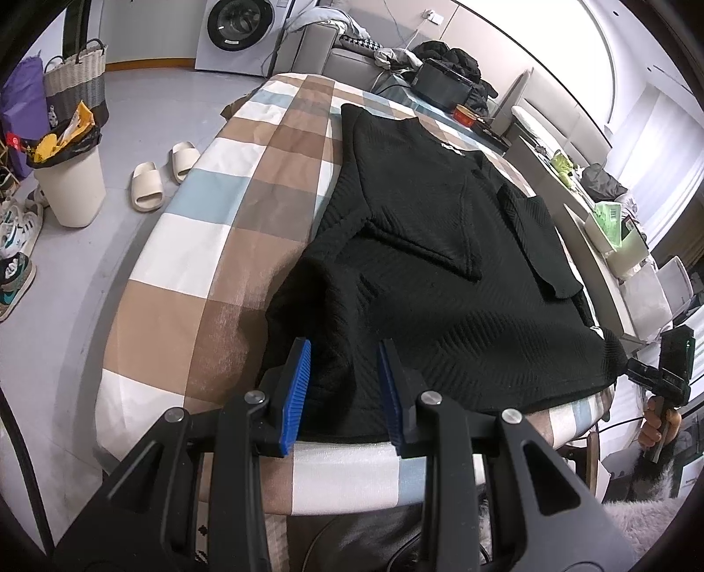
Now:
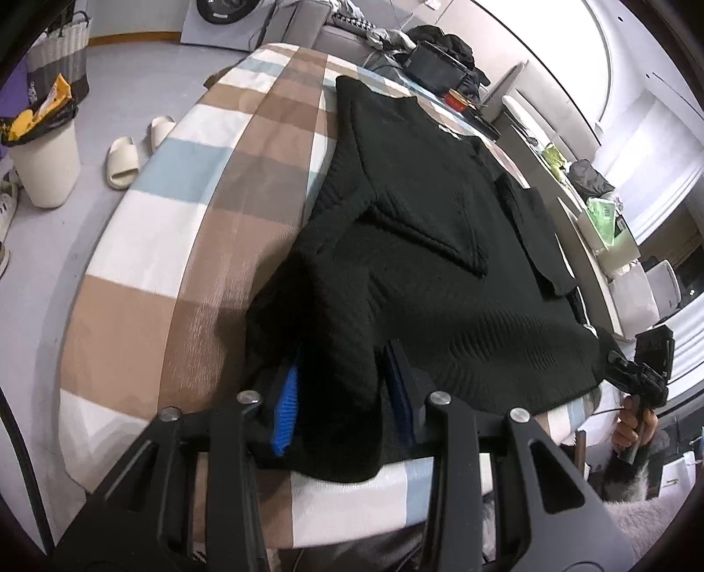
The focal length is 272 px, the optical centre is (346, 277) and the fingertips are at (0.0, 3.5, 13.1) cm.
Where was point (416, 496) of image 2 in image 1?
[407, 477]
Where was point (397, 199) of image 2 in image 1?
[393, 216]
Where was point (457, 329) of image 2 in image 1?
[449, 330]
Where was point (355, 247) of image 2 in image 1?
[354, 259]
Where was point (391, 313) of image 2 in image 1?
[385, 317]
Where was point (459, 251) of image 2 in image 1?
[452, 259]
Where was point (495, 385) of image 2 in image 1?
[489, 384]
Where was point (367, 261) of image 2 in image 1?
[364, 271]
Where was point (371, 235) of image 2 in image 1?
[370, 248]
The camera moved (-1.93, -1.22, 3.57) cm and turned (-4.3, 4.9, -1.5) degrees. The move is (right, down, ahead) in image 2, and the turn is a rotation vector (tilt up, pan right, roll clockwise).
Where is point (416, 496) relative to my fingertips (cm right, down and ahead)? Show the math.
In image 1: (407, 477)
Lens distortion: too large to triangulate
Estimated depth ≈ 13.6 cm
Right of the camera ≈ 4.7 cm
Down from the camera ≈ 15.0 cm
From the fingertips = (right, down, depth) - fingertips = (4.7, 15.0, 13.6) - (0.0, 3.5, 13.1) = (4.7, 11.5, 0.5) cm
Between the fingers? no
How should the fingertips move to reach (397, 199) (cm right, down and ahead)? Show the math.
In image 1: (393, 216)
Lens distortion: small
Corrected for the turn = (393, 216) rotated by (4.3, -4.9, 1.5) degrees = (372, 196)
Parallax in x = 372 - 397 = -25 px
Pixels from centre = 372 - 346 = 26 px
Depth = (focal length · move right - pixels from centre · move ahead) / parallax = (272 · (-1.93) - 26 · 3.57) / (-25) = (-524.96 - 92.82) / (-25) = -617.78 / (-25) = 24.7 cm
Right of the camera ≈ 4.8 cm
Down from the camera ≈ -7.4 cm
From the fingertips = (right, down, depth) - fingertips = (4.8, -7.4, 24.7) - (0.0, 3.5, 13.1) = (4.8, -10.9, 11.6) cm
Between the fingers? no
